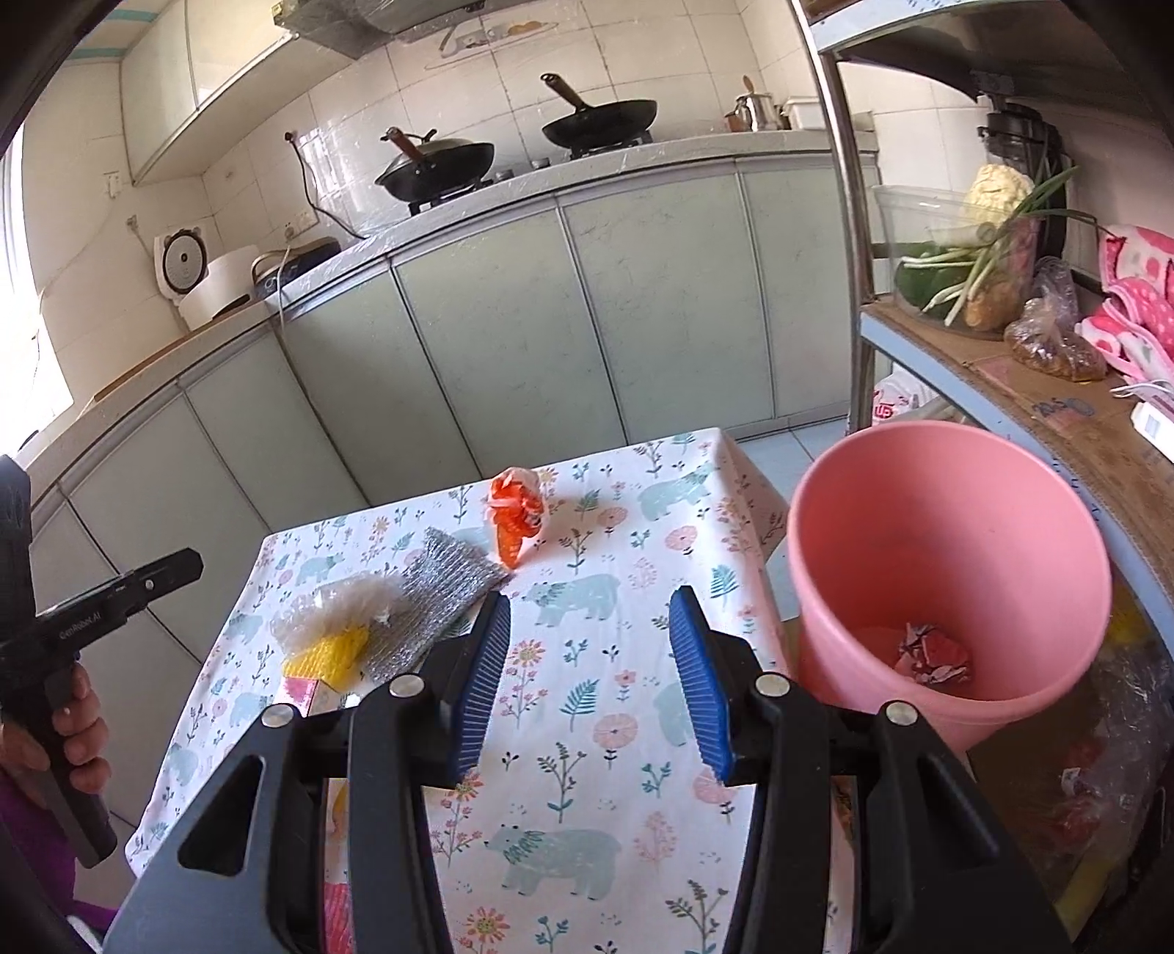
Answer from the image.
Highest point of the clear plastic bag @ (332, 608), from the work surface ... 5.5 cm
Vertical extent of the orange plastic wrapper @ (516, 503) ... 5.6 cm
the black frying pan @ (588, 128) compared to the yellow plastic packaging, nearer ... The yellow plastic packaging
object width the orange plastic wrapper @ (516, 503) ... 3.8 cm
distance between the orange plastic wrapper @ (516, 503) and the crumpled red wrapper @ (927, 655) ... 37.5 cm
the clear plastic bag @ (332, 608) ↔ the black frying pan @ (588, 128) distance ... 111.7 cm
